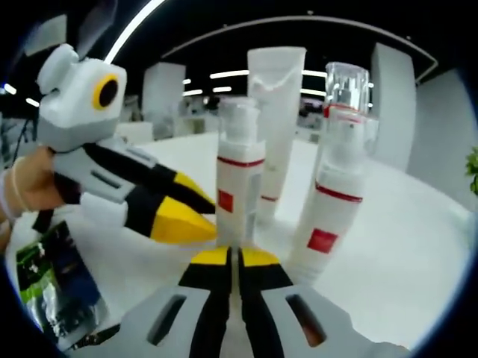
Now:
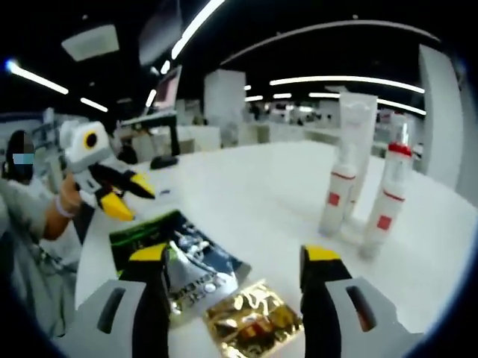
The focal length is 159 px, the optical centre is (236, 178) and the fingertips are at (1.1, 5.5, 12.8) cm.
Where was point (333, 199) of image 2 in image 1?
[225, 201]
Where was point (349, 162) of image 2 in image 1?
[247, 135]
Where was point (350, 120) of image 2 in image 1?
[261, 82]
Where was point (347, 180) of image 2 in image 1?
[245, 167]
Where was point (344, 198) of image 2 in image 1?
[243, 196]
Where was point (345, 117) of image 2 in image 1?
[254, 79]
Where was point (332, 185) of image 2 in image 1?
[220, 178]
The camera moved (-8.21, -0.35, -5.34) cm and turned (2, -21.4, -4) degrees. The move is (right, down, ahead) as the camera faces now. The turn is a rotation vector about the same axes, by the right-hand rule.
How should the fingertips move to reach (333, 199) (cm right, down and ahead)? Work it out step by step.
In image 1: (225, 201)
Lens distortion: too large to triangulate
Estimated depth ≈ 16.0 cm
Right of the camera ≈ 11.3 cm
Down from the camera ≈ 2.5 cm
From the fingertips = (right, down, depth) − fingertips = (11.3, 2.5, 16.0) − (1.1, 5.5, 12.8) = (10.2, -3.0, 3.2) cm
If I closed now, would that point be between the fingertips? no
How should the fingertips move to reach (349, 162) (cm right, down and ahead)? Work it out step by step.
In image 1: (247, 135)
Lens distortion: too large to triangulate
Estimated depth ≈ 14.2 cm
Right of the camera ≈ 12.5 cm
Down from the camera ≈ -1.8 cm
From the fingertips = (right, down, depth) − fingertips = (12.5, -1.8, 14.2) − (1.1, 5.5, 12.8) = (11.4, -7.3, 1.4) cm
If I closed now, would that point be between the fingertips? no
